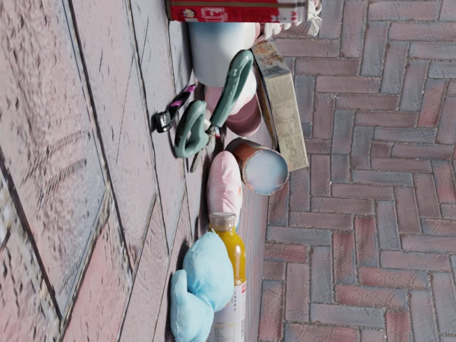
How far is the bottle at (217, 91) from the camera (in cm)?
88.0
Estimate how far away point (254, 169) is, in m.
1.000
